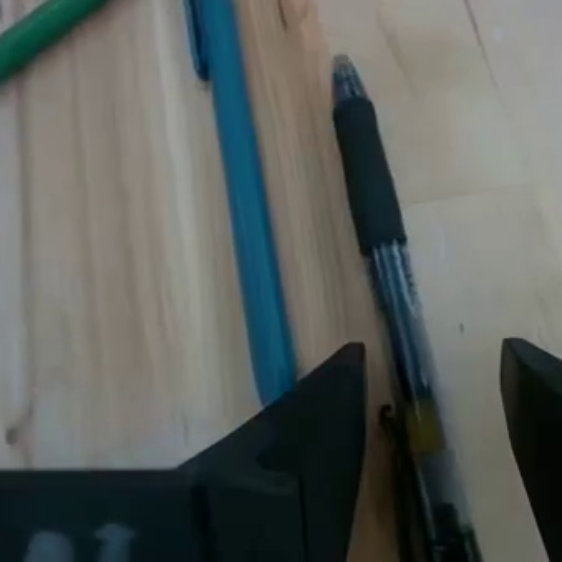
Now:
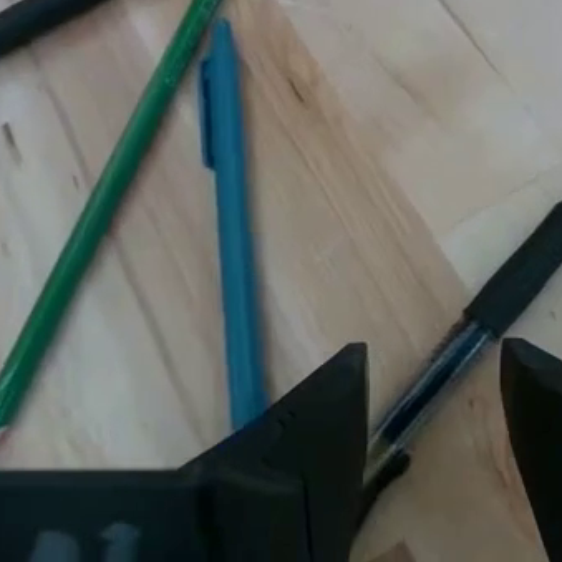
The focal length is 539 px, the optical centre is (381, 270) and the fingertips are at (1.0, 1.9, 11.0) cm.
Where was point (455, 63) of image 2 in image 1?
[452, 49]
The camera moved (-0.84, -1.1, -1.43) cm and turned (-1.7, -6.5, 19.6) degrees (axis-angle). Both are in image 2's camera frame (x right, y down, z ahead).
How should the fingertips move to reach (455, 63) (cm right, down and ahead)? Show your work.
Same point in image 1: (452, 49)
Lens distortion: small
With the camera's turn undone = (452, 49) rotated by (1.7, 6.5, -19.6) degrees = (432, 5)
Shift in y = 5 - 63 = -58 px
Pixels from centre = 5 - 270 = -265 px
Depth = (focal length × move down - pixels from centre × move ahead) / shift = (539 × (-1.1) - (-265) × (-1.43)) / (-58) = (-592.9 - 378.95) / (-58) = -971.85 / (-58) = 16.8 cm
Right of the camera = (x - centre x) × depth / focal length = (455 - 381) × 16.8 / 539 = 2.3 cm
Down from the camera = (y - centre y) × depth / focal length = (63 - 270) × 16.8 / 539 = -6.5 cm
From the fingertips = (right, down, depth) - fingertips = (2.3, -6.5, 16.8) - (1.0, 1.9, 11.0) = (1.3, -8.4, 5.8) cm
Between the fingers? no
